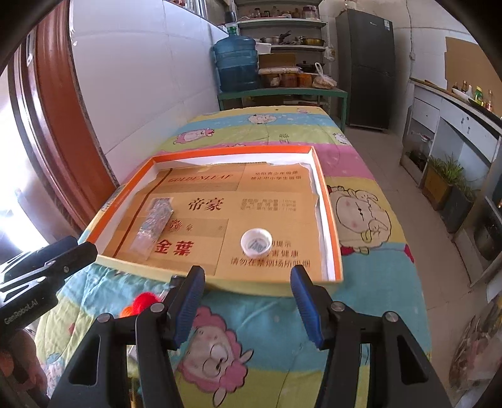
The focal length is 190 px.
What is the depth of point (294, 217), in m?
0.217
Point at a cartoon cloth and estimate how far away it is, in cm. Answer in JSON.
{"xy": [248, 351], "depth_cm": 12.6}
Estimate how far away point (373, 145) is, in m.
1.458
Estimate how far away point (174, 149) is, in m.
0.419
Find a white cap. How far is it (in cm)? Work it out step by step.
Position in the image: (257, 240)
Edge pixels: (240, 243), (271, 243)
Apparent size = 271 - 240 = 31 px
True size ~ 3.1 cm
Depth = focal length * true size / apparent size = 190 * 3.1 / 31 = 19.0 cm
